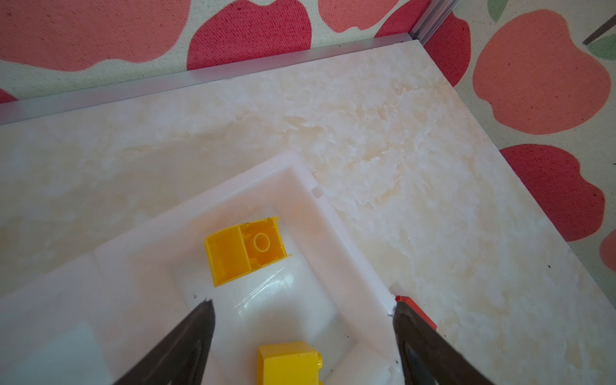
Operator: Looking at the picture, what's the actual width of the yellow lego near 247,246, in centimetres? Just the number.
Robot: 3.2
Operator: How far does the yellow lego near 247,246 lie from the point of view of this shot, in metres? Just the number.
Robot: 0.157
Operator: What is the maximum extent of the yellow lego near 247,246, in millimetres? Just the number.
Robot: 53
